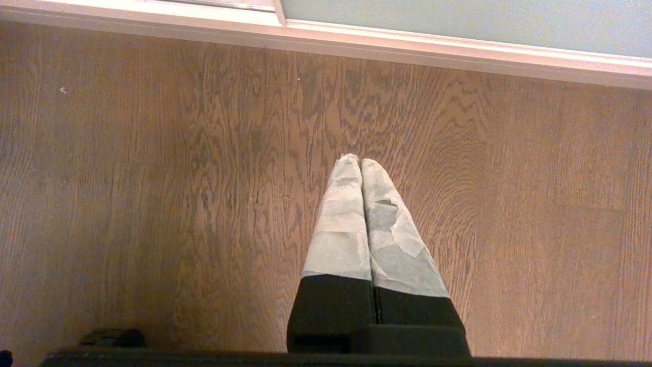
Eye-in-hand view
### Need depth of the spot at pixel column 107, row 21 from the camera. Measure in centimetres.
52.5 cm

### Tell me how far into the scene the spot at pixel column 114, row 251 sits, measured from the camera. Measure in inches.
22.1 in

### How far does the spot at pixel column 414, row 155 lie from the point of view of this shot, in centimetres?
56.6 cm

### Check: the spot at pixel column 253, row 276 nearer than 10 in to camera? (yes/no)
no

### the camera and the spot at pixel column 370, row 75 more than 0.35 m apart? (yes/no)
yes

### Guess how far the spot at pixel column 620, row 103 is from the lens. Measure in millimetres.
575 mm

